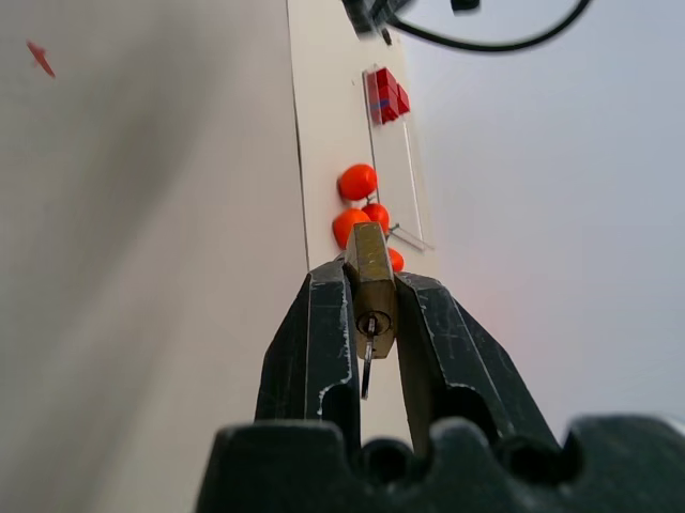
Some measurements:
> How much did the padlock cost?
Can't tell from the photo
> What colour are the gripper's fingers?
Black
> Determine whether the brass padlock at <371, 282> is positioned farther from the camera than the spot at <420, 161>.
no
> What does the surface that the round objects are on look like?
It is a plain, pale, off-white surface.
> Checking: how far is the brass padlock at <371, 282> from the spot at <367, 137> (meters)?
~0.483 m
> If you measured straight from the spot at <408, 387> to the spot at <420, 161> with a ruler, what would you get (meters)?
~0.642 m
